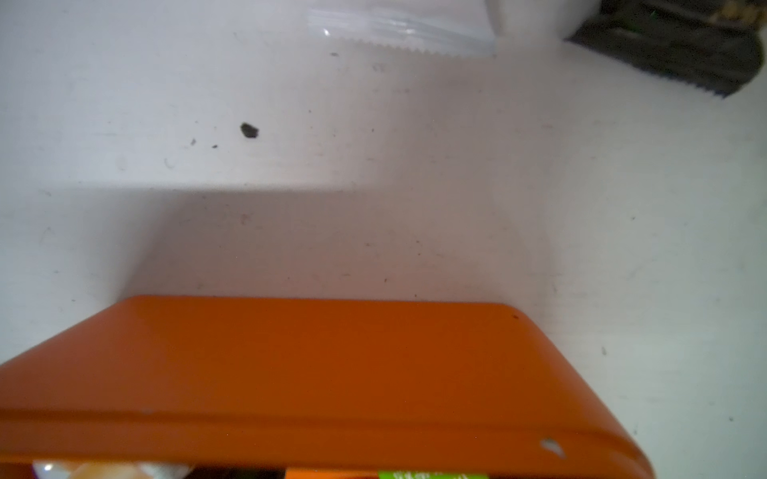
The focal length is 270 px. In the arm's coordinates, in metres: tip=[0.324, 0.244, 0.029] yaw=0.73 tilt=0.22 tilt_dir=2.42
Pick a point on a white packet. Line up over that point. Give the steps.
White packet: at (448, 27)
Where the gripper would land: (386, 355)
Error right in the image ≈ 0.018 m
Error up in the image ≈ 0.111 m
Image right, in the arm's axes = (cos(yaw), sin(yaw)) = (cos(0.73), sin(0.73)) = (0.745, 0.667)
Image up, in the arm's axes = (-sin(yaw), cos(yaw)) = (-0.667, 0.745)
Move = error right * image right + error up * image up = 0.018 * (0.745, 0.667) + 0.111 * (-0.667, 0.745) = (-0.061, 0.095) m
New position = tip + move = (0.324, 0.244) + (-0.061, 0.095) = (0.263, 0.339) m
Length of the move = sqrt((-0.061)^2 + 0.095^2) = 0.113 m
Already lined up (within 0.02 m)? 0.113 >= 0.02, so no
